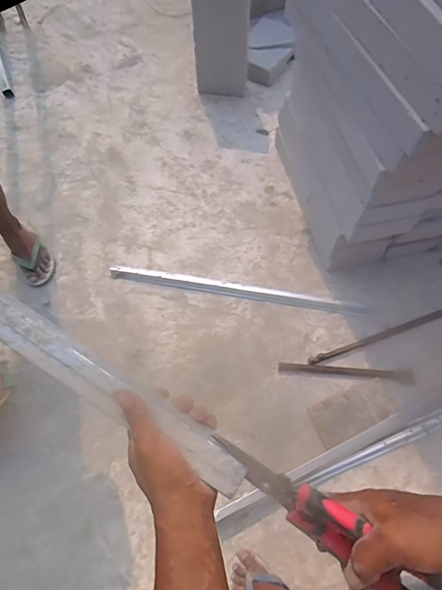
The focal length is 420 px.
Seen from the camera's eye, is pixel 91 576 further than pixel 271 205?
No

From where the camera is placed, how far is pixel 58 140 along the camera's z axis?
1.689m

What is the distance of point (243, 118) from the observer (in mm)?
1722

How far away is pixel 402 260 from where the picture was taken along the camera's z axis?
1.422m

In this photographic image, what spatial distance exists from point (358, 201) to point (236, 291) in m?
0.499

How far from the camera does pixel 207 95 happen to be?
1.814m

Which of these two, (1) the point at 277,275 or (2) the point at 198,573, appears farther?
(1) the point at 277,275

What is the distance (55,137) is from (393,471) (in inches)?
66.92

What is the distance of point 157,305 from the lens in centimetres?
137.6

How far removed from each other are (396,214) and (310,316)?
0.423 m

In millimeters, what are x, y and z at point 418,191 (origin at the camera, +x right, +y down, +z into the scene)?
(512, -269, 1063)

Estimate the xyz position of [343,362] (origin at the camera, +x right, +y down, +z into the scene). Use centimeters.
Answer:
(38.0, 20.7, 128.6)

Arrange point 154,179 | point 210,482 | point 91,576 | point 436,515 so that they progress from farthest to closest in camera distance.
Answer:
1. point 154,179
2. point 91,576
3. point 210,482
4. point 436,515

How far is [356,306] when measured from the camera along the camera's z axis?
135.2cm

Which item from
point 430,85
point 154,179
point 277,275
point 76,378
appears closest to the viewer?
point 76,378

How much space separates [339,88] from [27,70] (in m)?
1.509

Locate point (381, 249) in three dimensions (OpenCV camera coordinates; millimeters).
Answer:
(553, -157, 1414)

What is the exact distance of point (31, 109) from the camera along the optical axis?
1759 millimetres

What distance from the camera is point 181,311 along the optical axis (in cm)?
137.6

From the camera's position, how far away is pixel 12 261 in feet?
4.709

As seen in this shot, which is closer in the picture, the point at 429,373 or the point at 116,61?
the point at 429,373

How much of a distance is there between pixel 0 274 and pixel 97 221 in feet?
1.185

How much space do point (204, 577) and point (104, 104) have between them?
6.034 feet
